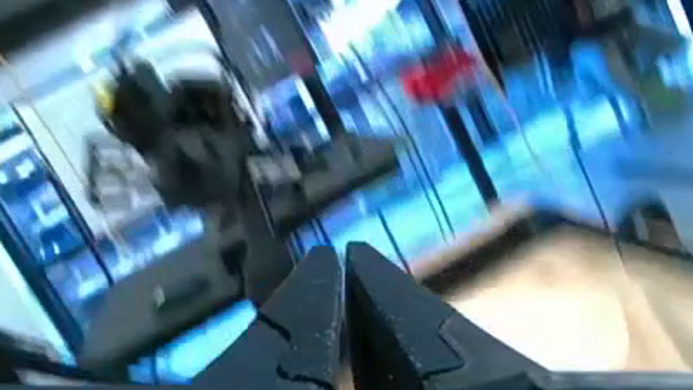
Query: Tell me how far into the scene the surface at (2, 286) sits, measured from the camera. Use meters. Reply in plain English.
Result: About 3.344 m.
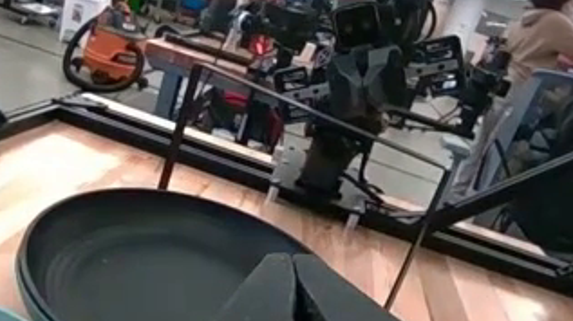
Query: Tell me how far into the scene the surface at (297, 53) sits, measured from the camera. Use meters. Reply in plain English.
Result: About 1.824 m.
